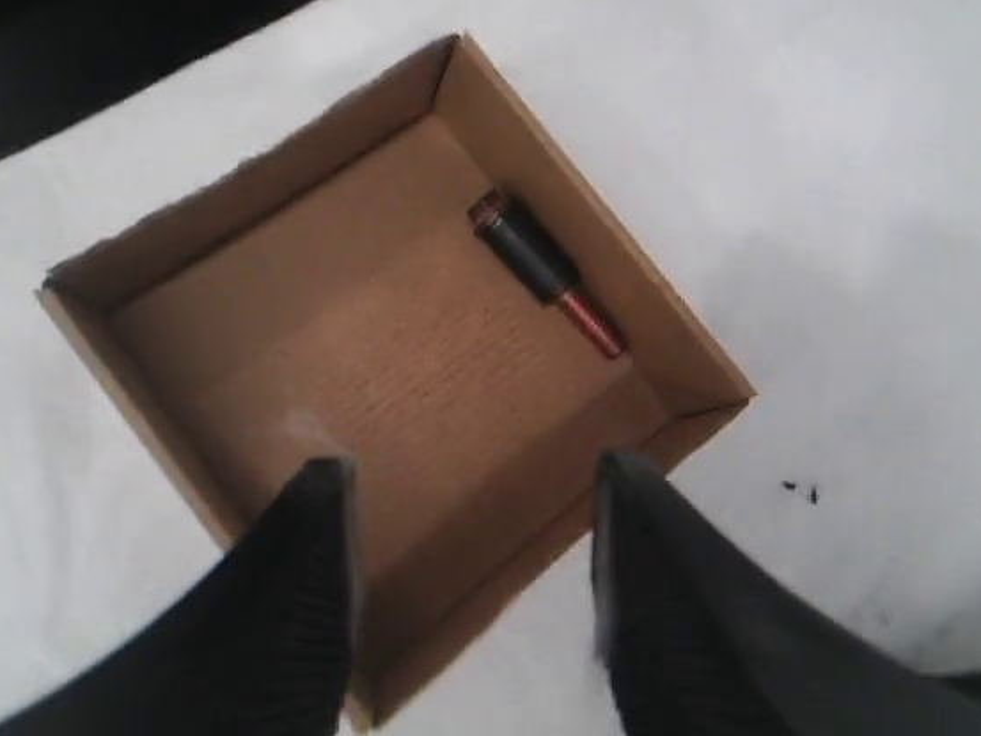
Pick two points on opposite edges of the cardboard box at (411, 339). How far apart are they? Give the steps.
Real size ≈ 14.4 cm
Opposite edges: (197, 512), (593, 192)
Size in the image = √((593 − 197)² + (512 − 192)²) = 509 px
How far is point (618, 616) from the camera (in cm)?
10.3
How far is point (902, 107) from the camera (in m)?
0.357
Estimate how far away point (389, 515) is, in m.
0.286
